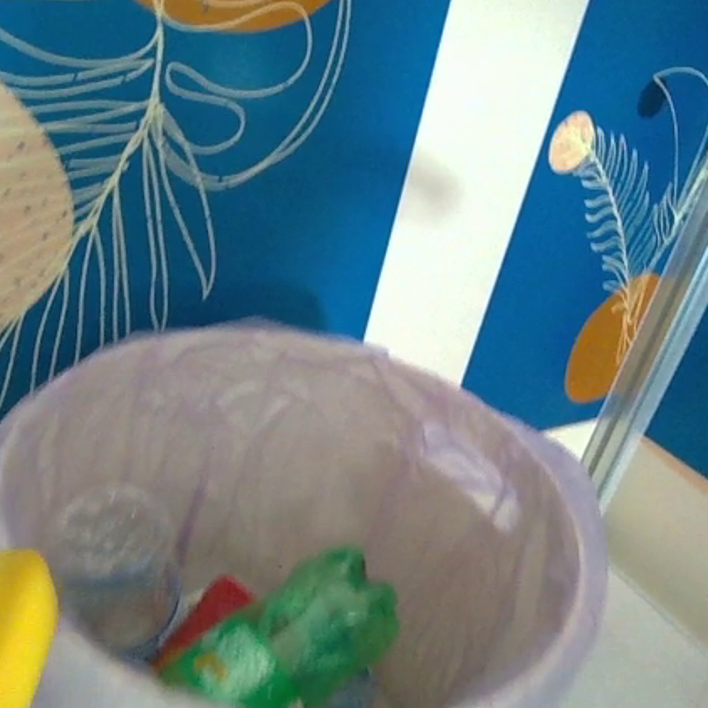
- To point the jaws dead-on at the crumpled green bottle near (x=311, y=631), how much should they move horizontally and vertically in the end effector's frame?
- 30 millimeters left, 187 millimeters down
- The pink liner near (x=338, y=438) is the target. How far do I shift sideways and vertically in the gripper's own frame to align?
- 25 millimeters left, 178 millimeters down
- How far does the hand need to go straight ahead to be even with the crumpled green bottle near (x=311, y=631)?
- 149 millimeters
